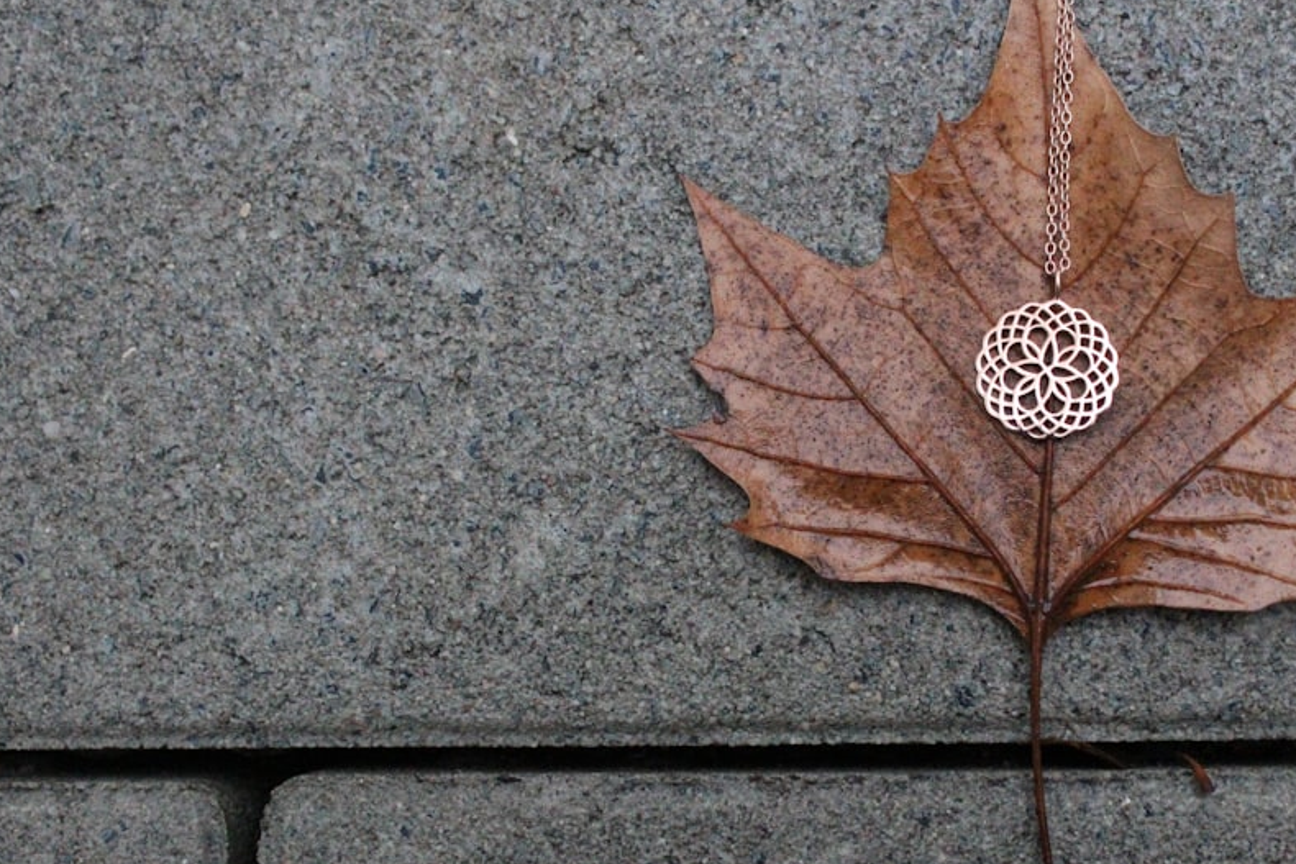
How far does the camera sit from the round pendant, in centimeters? Leave out the unit.
Answer: 33.9
Wider than 4 centimeters? I mean the round pendant. Answer yes or no.
Answer: No.
